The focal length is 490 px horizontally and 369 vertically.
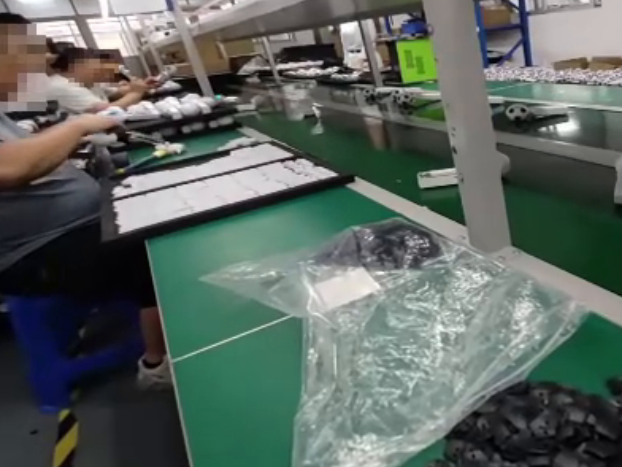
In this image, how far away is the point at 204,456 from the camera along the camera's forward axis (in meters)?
0.43

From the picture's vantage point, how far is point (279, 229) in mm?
827

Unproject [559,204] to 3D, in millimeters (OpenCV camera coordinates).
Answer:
(361, -51, 671)

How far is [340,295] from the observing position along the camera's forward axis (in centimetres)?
55.8

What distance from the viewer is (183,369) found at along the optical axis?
547 mm

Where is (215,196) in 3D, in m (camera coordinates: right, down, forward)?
(-0.168, -0.098, 1.000)

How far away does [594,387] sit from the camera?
369 millimetres

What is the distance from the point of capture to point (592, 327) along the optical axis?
0.41m

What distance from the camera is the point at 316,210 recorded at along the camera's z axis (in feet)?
2.88

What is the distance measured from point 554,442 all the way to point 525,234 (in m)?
0.35

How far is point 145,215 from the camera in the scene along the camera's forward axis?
1016 millimetres

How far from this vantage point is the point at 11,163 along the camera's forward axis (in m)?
1.17

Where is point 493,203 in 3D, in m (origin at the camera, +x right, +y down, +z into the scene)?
(0.212, -0.044, 0.552)
